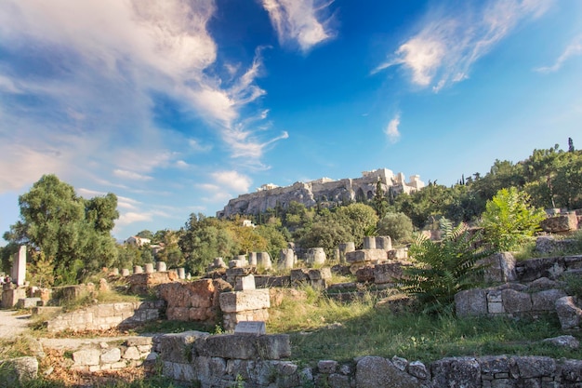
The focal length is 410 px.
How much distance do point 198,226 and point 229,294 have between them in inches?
1790

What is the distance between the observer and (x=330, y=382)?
17.2 feet

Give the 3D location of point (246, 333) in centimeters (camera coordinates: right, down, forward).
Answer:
(-68, 215, 627)

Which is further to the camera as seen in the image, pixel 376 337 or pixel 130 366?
pixel 130 366

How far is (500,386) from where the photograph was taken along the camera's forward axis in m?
4.52

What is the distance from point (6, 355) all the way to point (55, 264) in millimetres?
17614

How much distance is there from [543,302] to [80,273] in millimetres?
23778

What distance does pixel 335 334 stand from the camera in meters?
7.75

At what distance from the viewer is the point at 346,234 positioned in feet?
116

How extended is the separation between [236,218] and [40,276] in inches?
2042

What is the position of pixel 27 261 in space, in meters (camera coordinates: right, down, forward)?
(-14.44, 3.72, 22.25)

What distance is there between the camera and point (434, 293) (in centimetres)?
820

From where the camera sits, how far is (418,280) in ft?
28.9

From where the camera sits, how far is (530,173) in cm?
4909

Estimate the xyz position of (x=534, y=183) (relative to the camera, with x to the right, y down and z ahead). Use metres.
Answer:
(25.76, -1.08, 43.03)

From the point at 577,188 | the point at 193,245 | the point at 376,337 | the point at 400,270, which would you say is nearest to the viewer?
the point at 376,337

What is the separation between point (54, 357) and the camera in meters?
8.22

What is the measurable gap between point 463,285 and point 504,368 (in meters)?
3.72

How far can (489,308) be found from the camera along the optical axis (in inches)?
275

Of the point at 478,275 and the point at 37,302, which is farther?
the point at 37,302

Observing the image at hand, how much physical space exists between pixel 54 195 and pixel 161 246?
50.9 metres

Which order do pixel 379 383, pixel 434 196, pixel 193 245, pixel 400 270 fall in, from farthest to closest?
pixel 434 196 → pixel 193 245 → pixel 400 270 → pixel 379 383

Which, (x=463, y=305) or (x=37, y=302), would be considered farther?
(x=37, y=302)
